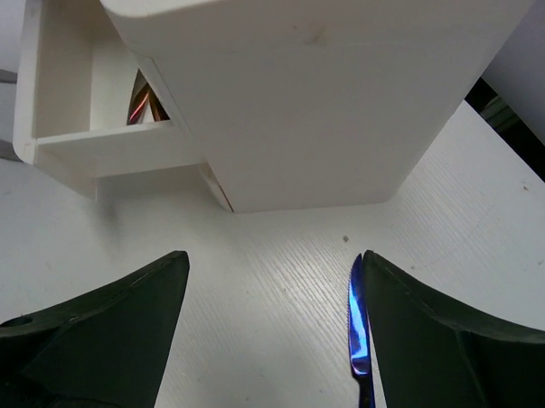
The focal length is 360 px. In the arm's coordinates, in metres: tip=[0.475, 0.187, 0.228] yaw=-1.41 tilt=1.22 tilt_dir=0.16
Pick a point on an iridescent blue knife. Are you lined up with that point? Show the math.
Iridescent blue knife: at (360, 360)
Going straight down, the gripper lands at: (281, 308)
Offset right in the picture: about 0.074 m
Offset up in the picture: about -0.048 m
Picture right, in the arm's axes = (cos(yaw), sin(yaw)) = (cos(-1.41), sin(-1.41)) = (0.160, -0.987)
Picture up, in the arm's axes = (-sin(yaw), cos(yaw)) = (0.987, 0.160)
Move = offset right * picture right + offset up * picture up = 0.074 * (0.160, -0.987) + (-0.048) * (0.987, 0.160) = (-0.036, -0.081) m
New position = tip + move = (0.475, 0.187) + (-0.036, -0.081) = (0.439, 0.106) m
Length of the move = sqrt((-0.036)^2 + (-0.081)^2) = 0.089 m
Lined up (within 0.02 m)? 0.089 >= 0.02, so no
